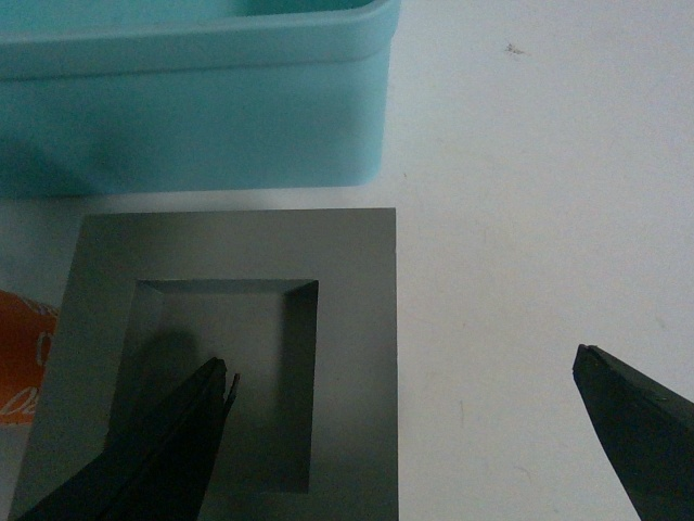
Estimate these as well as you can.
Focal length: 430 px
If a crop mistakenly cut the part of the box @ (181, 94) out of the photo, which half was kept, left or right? right
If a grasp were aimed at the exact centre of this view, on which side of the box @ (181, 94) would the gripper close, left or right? right
